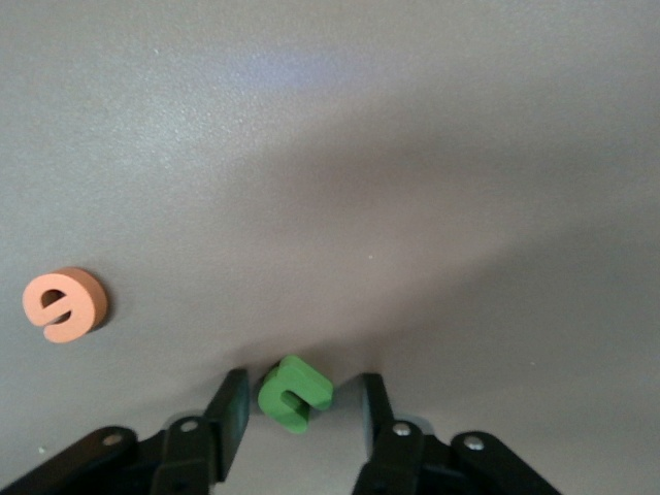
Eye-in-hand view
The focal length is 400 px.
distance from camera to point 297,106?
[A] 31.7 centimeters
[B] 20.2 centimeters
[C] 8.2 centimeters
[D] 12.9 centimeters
D
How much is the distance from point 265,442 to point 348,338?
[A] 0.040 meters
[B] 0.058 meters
B
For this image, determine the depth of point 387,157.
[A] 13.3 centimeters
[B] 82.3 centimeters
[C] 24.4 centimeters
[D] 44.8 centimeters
A
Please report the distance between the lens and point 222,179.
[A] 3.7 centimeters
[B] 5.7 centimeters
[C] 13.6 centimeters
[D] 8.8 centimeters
C
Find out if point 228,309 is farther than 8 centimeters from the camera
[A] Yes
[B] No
A
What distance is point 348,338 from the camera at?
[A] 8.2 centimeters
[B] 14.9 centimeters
B
